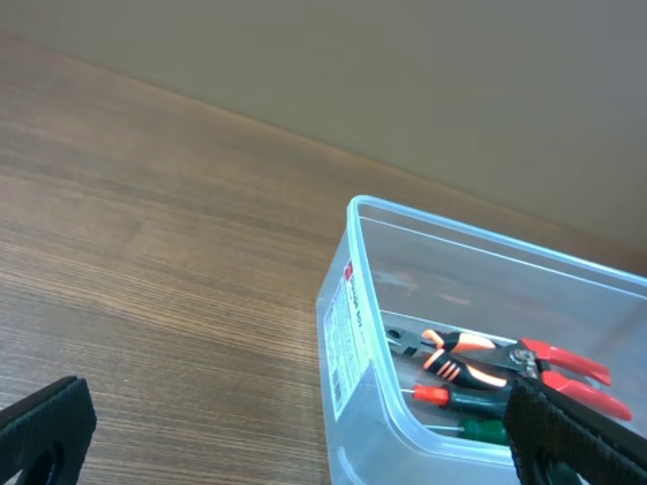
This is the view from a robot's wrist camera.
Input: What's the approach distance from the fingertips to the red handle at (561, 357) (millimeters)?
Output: 237
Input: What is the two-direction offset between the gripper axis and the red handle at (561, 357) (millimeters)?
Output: right 233, down 193
